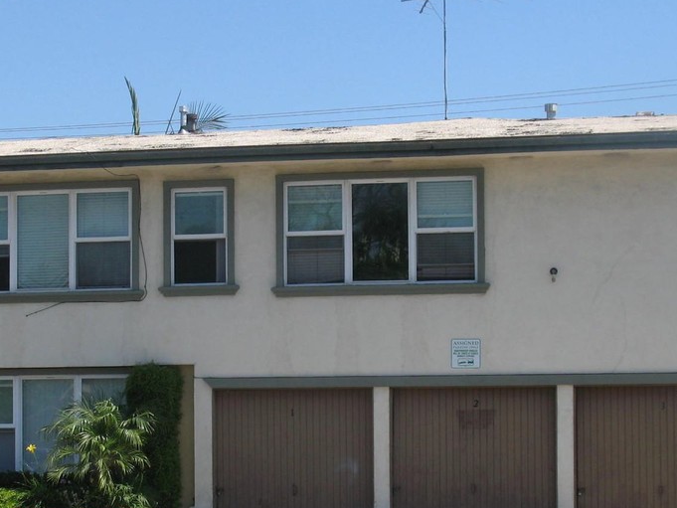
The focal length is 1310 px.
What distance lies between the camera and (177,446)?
19383mm

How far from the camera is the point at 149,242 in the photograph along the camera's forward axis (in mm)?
19850

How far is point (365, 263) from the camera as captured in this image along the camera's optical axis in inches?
767

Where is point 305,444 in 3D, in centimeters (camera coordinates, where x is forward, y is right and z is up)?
(1942, -49, -284)

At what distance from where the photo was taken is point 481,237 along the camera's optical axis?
19145mm

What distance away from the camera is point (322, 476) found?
63.3 ft

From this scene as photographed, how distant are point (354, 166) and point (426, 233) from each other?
1.45 metres

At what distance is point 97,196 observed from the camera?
2014cm

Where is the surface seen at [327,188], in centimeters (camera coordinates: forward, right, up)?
(1968, -17, 98)

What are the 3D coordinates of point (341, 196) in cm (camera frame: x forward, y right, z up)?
(1960, 4, 86)

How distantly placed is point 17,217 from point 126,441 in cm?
423

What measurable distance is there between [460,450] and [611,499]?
2240 mm

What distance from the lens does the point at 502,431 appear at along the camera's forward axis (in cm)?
1907

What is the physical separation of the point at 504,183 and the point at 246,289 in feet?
13.5

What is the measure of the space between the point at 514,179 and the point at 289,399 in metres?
4.61

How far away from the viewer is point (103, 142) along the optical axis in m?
21.2

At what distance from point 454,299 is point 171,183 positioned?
464 centimetres

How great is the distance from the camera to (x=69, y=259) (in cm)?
2009
